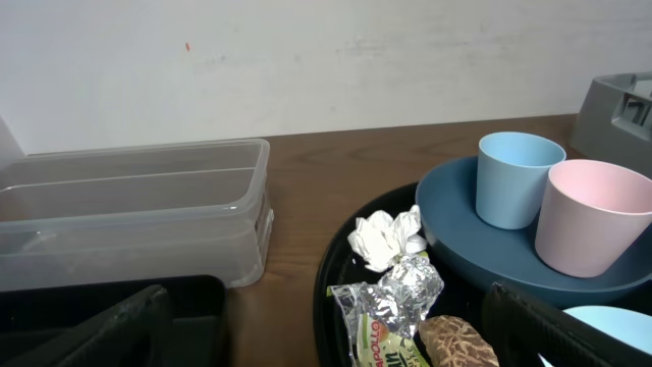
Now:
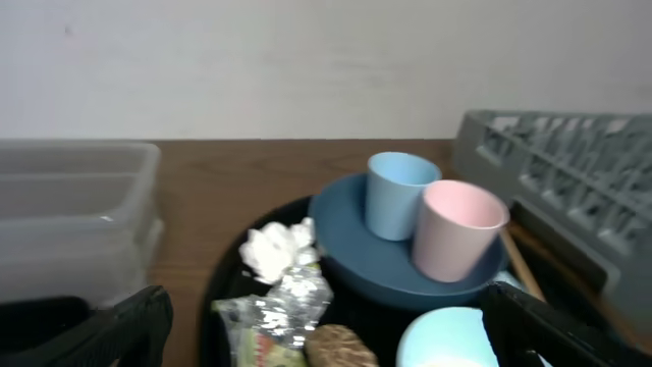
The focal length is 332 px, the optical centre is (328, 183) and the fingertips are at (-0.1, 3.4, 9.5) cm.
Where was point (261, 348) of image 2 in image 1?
[376, 335]
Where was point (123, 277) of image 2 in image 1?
[247, 261]
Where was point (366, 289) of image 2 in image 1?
[484, 280]
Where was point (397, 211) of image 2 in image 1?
[515, 197]
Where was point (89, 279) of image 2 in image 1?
[219, 261]
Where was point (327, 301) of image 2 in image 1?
[437, 291]
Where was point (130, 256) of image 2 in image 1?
[252, 242]
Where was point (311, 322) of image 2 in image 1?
[425, 312]
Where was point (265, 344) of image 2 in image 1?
[380, 330]
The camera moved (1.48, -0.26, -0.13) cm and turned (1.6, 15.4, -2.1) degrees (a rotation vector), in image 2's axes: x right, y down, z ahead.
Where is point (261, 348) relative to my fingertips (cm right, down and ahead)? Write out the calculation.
In image 1: (376, 335)
Lens distortion: small, but there's too little parallax to triangulate reliably
Depth by eye: about 23.5 cm
Right of the camera = (x - centre x) * depth / focal length = (261 - 328) * 23.5 / 332 = -4.7 cm
Down from the camera = (y - centre y) * depth / focal length = (348 - 183) * 23.5 / 332 = 11.7 cm
Offset = (right, down, depth) - fingertips = (-4.7, 11.7, 23.5) - (-0.1, 3.4, 9.5) = (-4.6, 8.3, 14.0) cm
If I closed now, would that point be between the fingertips? no
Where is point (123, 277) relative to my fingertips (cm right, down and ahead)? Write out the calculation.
In image 1: (247, 261)
Lens distortion: small, but there's too little parallax to triangulate reliably
Depth by eye: about 26.8 cm
Right of the camera: about -16.7 cm
Down from the camera: about 7.7 cm
Offset = (right, down, depth) - fingertips = (-16.7, 7.7, 26.8) - (-0.1, 3.4, 9.5) = (-16.6, 4.3, 17.3) cm
If I closed now, would that point be between the fingertips? no
